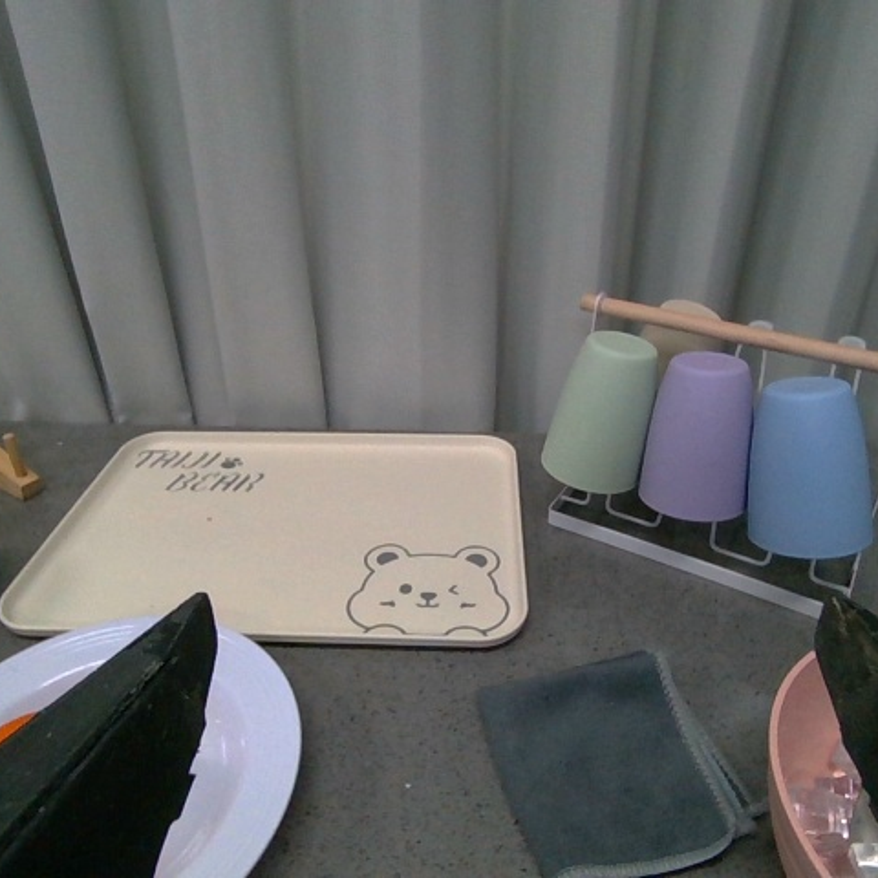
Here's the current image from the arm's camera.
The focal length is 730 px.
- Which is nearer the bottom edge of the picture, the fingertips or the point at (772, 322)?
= the fingertips
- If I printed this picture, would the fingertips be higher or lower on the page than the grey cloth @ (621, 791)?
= higher
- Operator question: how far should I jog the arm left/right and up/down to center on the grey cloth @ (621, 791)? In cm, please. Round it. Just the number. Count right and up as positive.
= (9, -28)
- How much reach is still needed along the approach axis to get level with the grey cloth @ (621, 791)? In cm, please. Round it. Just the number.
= 17
